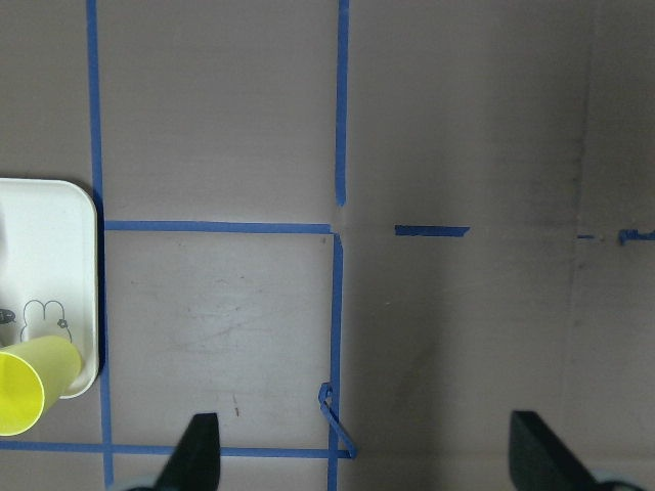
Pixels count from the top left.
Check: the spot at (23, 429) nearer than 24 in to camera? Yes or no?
yes

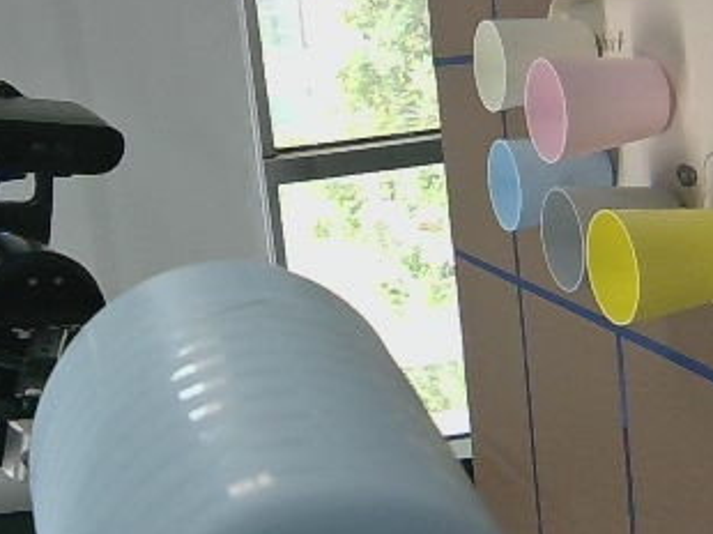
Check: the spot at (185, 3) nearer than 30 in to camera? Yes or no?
no

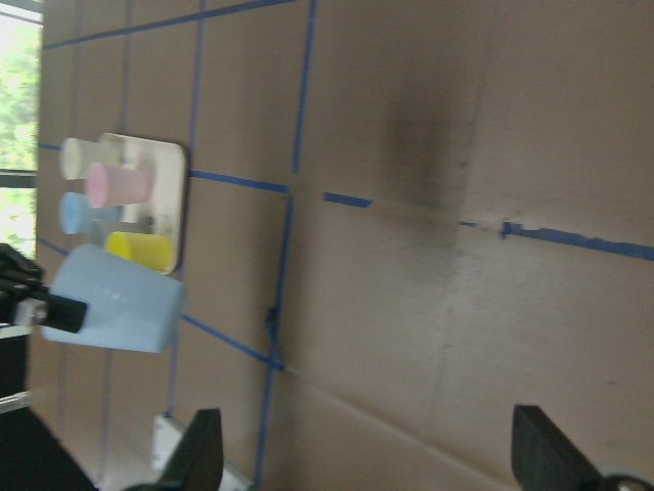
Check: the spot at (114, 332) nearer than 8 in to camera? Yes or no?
no

